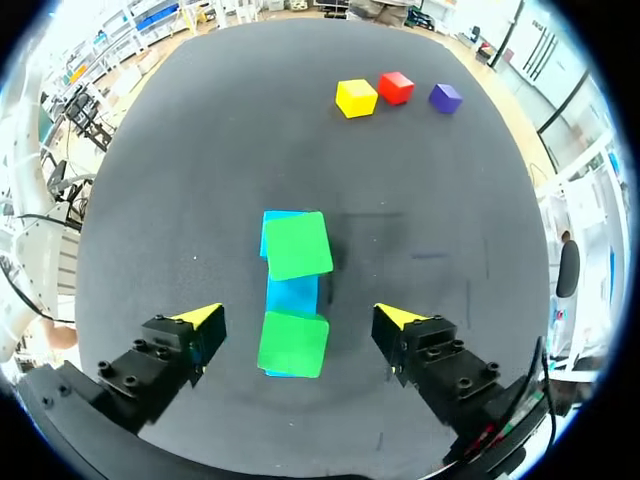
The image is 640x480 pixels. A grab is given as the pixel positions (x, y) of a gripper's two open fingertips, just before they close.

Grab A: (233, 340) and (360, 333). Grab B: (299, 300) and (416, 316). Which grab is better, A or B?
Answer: A

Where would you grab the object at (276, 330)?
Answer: [[253, 325], [340, 339]]

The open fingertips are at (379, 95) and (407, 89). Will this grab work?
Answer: Yes

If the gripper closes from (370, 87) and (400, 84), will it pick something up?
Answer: Yes

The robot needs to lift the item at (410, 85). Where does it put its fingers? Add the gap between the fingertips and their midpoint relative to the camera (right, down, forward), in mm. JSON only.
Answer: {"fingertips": [[369, 77], [420, 108]], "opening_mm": 75, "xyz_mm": [107, -172, 198]}

